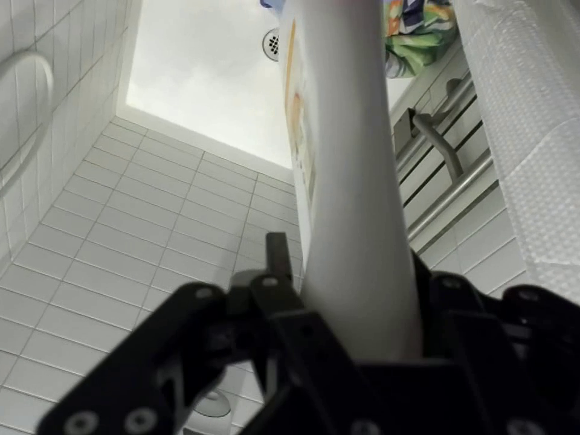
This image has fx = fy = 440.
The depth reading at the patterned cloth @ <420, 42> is 1.33 m.
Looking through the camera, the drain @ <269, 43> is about 1.55 m away.
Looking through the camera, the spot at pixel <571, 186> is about 0.47 m away.
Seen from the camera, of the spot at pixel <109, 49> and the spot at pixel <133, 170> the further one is the spot at pixel <133, 170>.
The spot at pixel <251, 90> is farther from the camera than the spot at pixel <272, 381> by 1.58 m.
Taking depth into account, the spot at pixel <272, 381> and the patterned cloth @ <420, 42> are 1.40 m apart.
